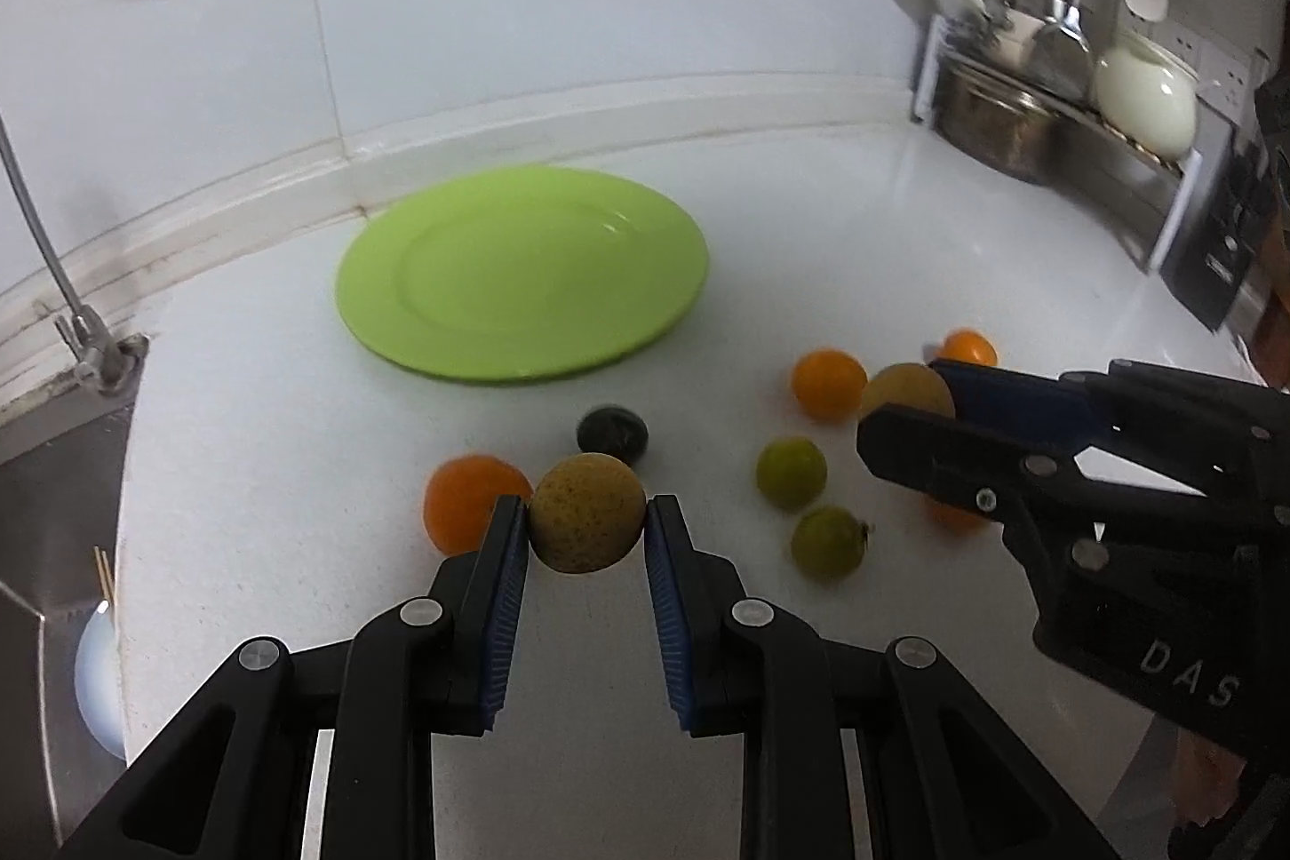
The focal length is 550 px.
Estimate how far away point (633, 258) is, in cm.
32.0
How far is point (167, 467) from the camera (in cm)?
21.7
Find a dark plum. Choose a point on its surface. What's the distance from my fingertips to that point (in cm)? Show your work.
Where the fingertips would meet: pixel (584, 514), depth ~ 13.1 cm
Dark plum: pixel (610, 432), depth ~ 20.9 cm
Forward = object depth - fingertip depth = 20.9 - 13.1 = 7.8 cm
Right of the fingertips ~ 1.0 cm
Down from the fingertips ~ -1.2 cm
Distance = sqrt(forward**2 + right**2 + down**2) = sqrt(7.8**2 + 1.0**2 + (-1.2)**2) = 8.0 cm
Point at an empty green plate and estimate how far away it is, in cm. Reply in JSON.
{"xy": [521, 275], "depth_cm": 31.5}
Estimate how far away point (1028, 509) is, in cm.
7.3
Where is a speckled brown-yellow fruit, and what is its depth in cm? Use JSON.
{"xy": [586, 513], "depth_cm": 11.0}
